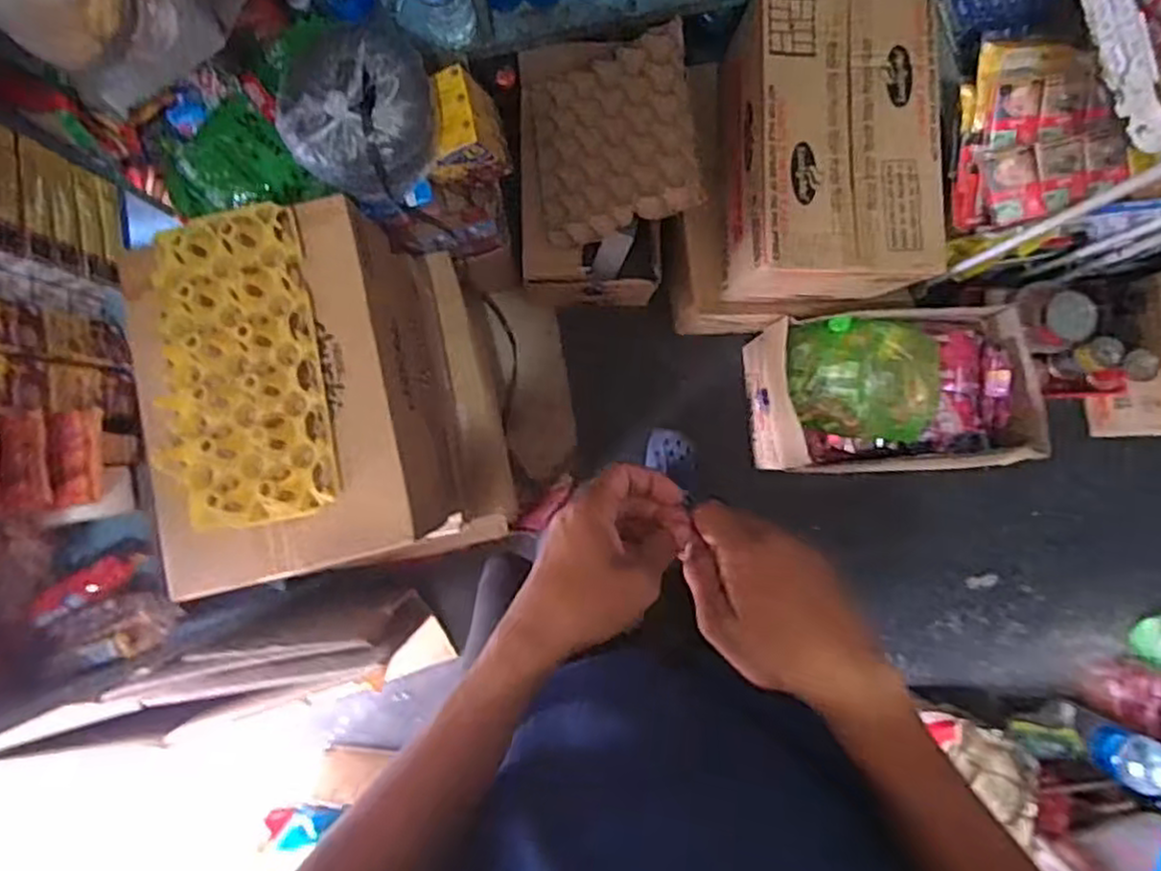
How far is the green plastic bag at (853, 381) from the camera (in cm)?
109.8
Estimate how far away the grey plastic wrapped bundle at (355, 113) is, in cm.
87.6
